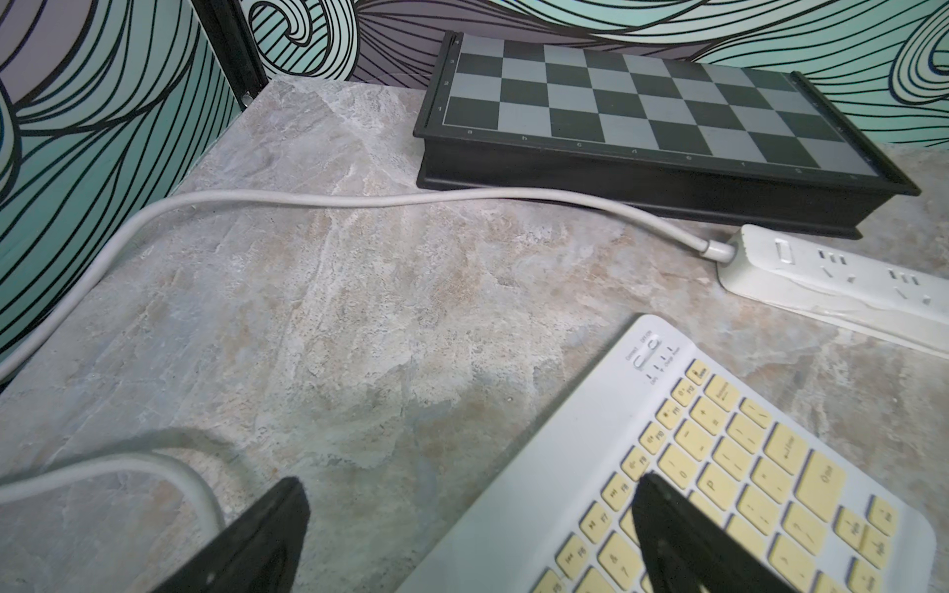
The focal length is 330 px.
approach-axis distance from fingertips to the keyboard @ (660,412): 71 mm
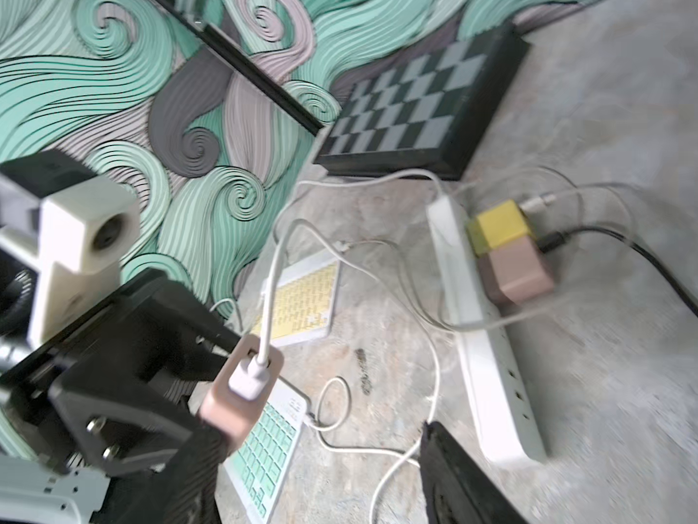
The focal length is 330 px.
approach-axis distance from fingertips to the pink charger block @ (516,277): 159 mm
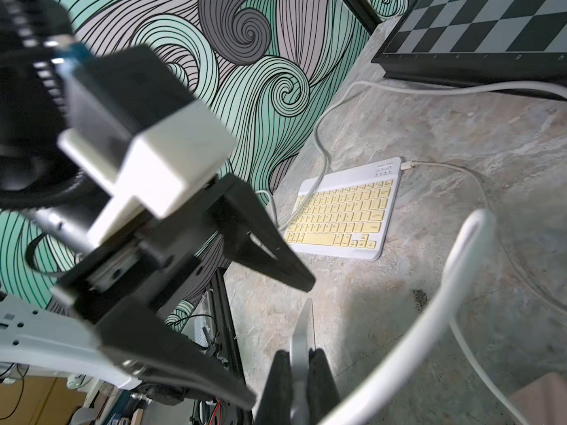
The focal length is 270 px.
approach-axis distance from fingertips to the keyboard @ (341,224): 313 mm
